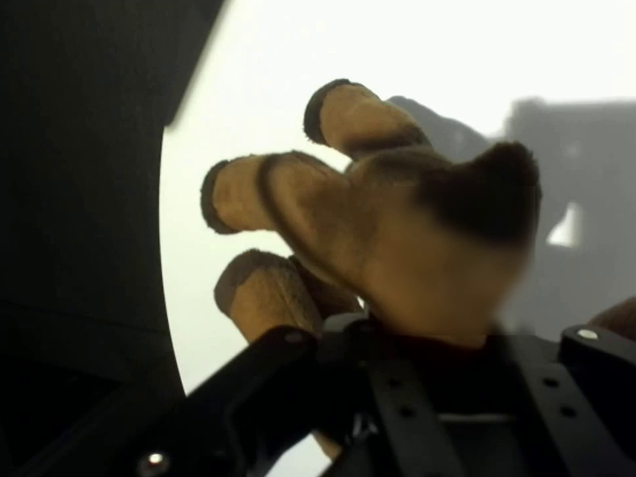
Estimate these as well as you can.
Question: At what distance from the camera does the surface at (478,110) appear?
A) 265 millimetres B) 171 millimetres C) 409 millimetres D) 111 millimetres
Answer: A

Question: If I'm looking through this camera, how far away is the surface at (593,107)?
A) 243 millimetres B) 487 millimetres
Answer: A

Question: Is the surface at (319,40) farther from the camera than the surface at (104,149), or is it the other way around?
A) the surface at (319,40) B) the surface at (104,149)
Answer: B

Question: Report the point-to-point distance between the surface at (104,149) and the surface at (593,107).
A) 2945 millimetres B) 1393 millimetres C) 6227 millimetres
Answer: B

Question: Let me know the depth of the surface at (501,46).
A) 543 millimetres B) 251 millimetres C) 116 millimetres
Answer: B

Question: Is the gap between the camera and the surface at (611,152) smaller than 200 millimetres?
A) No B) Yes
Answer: A

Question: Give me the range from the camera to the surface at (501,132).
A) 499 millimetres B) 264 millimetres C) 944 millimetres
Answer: B

